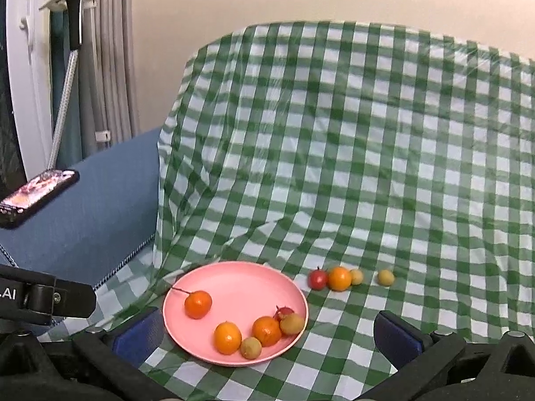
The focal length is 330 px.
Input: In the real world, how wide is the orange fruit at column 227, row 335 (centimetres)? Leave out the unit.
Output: 3.5
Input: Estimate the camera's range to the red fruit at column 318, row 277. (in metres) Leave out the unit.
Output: 0.522
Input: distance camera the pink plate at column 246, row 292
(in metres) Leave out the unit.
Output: 0.496
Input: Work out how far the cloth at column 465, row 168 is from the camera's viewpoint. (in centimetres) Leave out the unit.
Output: 61.8
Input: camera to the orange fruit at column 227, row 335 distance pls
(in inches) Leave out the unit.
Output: 15.4
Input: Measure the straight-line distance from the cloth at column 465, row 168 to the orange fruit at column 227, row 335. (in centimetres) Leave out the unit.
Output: 59.2
